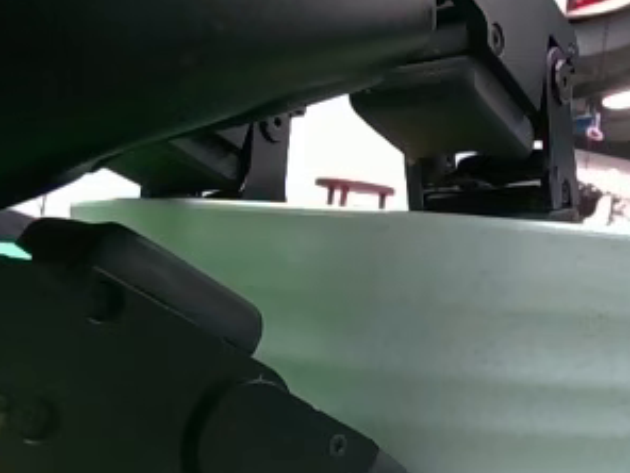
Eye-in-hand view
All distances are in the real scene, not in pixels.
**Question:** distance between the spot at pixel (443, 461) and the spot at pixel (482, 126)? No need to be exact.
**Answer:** 4 cm

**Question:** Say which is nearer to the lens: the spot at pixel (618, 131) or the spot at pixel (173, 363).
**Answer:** the spot at pixel (173, 363)

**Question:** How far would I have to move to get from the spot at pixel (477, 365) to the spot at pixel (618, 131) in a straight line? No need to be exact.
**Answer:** 631 cm

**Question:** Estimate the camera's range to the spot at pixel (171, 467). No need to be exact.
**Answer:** 8 cm

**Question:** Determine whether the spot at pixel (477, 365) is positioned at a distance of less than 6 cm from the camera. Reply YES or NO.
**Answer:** NO

